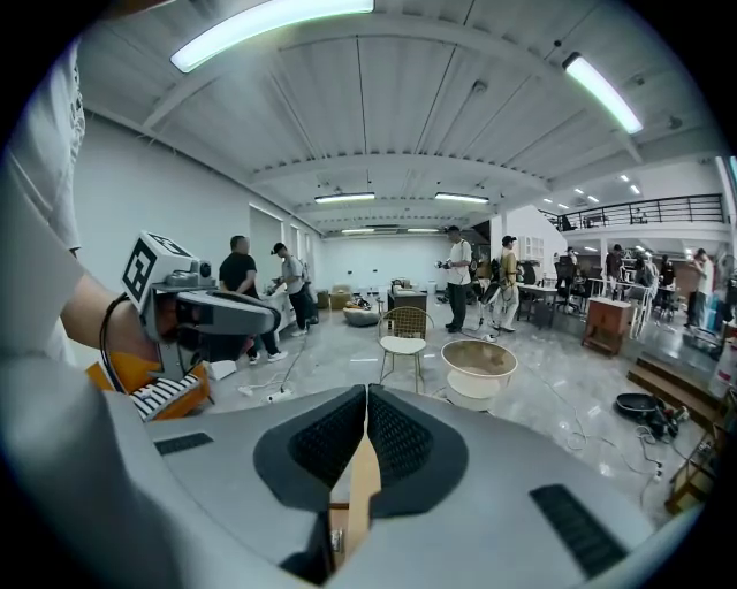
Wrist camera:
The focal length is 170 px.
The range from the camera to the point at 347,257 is 18.0 feet.
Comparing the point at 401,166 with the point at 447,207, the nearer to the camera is the point at 401,166.
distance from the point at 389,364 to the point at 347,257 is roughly 13.8 feet
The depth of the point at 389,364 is 6.6 feet.
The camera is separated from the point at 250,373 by 5.7 feet.
